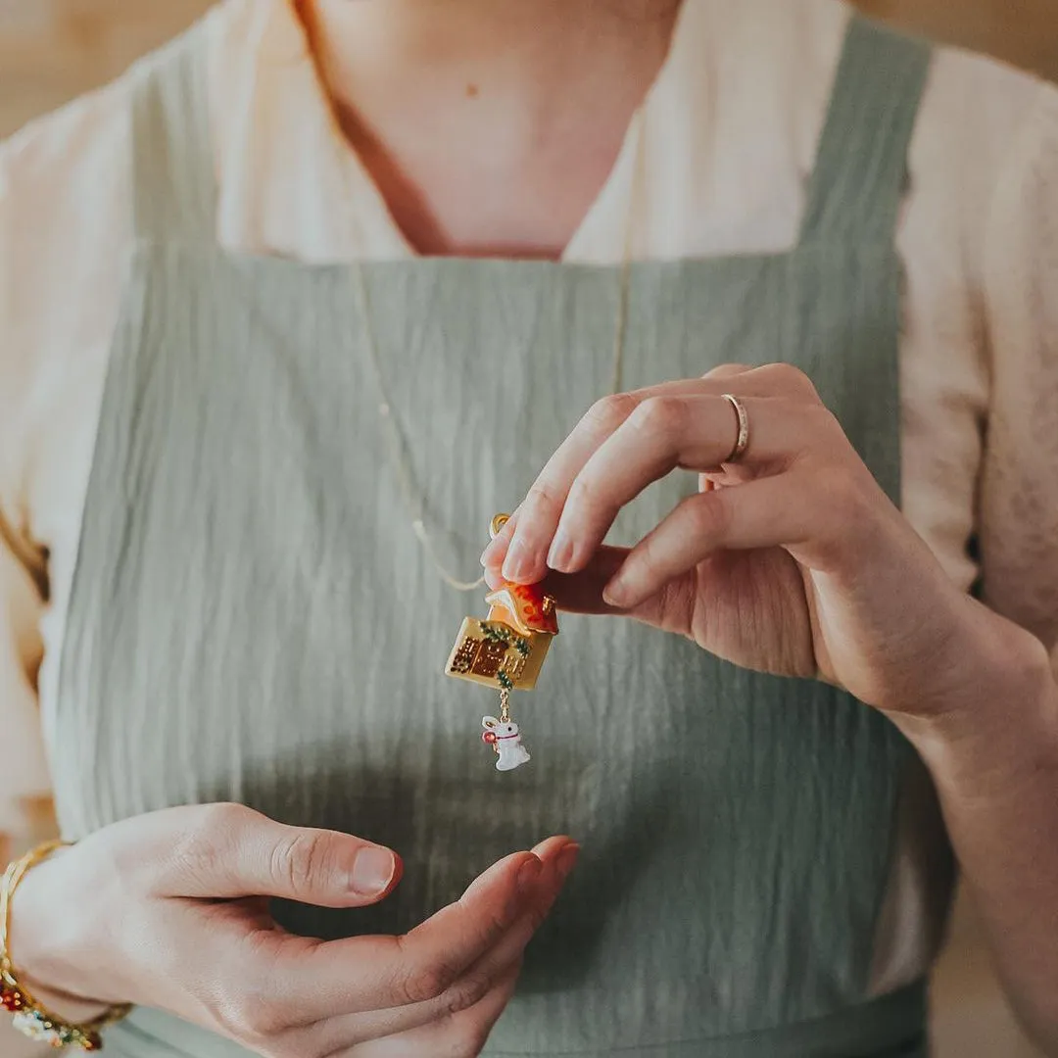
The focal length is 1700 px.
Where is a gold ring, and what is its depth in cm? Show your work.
Position in the image: (742, 428)
Edge pixels: (733, 394), (738, 461)
Apparent size = √((738 − 733)² + (461 − 394)²) = 67 px
Physical size ≈ 1.7 cm
Depth = focal length × physical size / apparent size = 1700 × 1.7 / 67 = 43.1 cm
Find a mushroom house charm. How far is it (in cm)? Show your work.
Position in the image: (506, 655)
Edge pixels: (497, 767), (504, 517)
Apparent size = √((504 − 497)² + (767 − 517)²) = 250 px
Physical size ≈ 6.9 cm
Depth = focal length × physical size / apparent size = 1700 × 6.9 / 250 = 46.9 cm
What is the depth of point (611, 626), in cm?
52.2
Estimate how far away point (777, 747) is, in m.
0.526
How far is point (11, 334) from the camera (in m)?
0.546
